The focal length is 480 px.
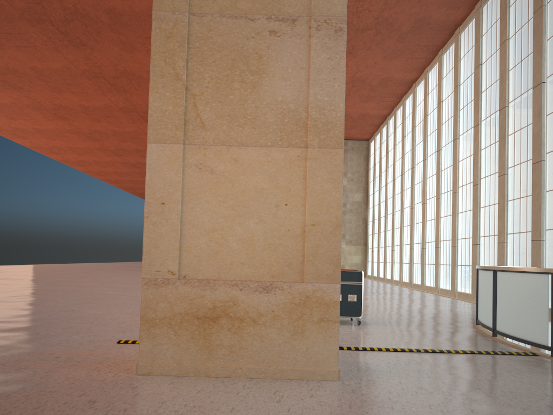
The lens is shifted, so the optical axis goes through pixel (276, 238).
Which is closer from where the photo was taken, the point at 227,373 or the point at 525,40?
the point at 227,373

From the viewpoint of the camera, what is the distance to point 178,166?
7327mm

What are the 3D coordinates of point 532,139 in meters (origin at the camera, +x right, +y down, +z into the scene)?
(11.72, -4.57, 21.90)

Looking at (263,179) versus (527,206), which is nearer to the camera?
(263,179)

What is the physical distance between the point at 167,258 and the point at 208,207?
99cm

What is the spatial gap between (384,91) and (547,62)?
23.5m

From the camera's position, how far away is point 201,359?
7210 millimetres

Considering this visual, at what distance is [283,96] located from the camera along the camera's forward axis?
24.3ft

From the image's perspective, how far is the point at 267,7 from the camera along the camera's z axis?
24.5ft

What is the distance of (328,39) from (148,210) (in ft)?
12.6

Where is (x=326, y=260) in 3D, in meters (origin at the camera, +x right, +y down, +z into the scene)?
(0.77, 0.33, 7.27)

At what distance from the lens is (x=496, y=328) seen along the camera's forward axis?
11849 mm

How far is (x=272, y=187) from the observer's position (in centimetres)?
735

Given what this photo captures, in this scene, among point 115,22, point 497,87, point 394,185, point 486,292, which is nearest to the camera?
point 486,292

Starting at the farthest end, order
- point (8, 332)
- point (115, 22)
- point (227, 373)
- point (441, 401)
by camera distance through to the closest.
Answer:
point (115, 22) → point (8, 332) → point (227, 373) → point (441, 401)

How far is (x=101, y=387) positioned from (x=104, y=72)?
40193 millimetres

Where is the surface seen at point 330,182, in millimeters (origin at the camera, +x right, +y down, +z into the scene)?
(831, -865, 7320)

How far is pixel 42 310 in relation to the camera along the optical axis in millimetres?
14685

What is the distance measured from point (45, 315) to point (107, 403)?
9048mm

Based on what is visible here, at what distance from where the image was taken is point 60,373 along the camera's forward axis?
7154 mm

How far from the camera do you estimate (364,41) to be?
111 feet

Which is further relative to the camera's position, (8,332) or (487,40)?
(487,40)

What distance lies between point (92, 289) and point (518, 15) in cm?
2522
